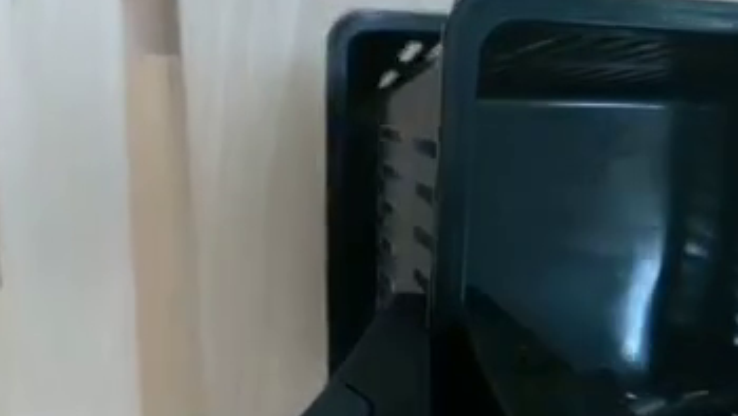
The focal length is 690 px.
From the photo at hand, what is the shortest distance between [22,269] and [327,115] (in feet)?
0.417

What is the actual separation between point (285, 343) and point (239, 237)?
0.035 meters

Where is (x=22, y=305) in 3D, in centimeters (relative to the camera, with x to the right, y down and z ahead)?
(-12.1, 3.4, 23.5)

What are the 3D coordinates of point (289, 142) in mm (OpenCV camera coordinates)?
(-24, -20, 204)

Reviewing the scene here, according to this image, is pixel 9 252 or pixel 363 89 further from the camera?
pixel 9 252

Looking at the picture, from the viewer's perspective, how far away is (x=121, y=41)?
23.4cm

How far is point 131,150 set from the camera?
0.238 m

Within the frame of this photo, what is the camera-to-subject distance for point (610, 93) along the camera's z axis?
19.4 cm

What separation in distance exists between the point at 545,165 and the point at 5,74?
179 mm

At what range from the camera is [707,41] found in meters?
0.109

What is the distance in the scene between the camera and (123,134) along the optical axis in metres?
0.237

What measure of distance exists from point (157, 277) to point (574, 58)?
168mm

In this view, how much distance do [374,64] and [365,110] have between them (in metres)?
0.013

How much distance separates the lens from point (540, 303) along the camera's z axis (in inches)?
8.01

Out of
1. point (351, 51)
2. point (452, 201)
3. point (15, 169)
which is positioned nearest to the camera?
point (452, 201)

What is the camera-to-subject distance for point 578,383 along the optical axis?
2.94 inches

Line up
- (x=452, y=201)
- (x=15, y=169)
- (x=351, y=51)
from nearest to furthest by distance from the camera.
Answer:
(x=452, y=201) < (x=351, y=51) < (x=15, y=169)

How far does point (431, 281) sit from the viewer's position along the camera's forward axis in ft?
0.306

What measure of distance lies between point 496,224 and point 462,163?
0.110 meters

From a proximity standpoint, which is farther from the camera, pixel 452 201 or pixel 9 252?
pixel 9 252

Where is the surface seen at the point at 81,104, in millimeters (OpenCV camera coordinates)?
(-100, -36, 233)

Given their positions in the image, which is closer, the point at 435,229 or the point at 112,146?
the point at 435,229

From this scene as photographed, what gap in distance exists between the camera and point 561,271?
0.204 m
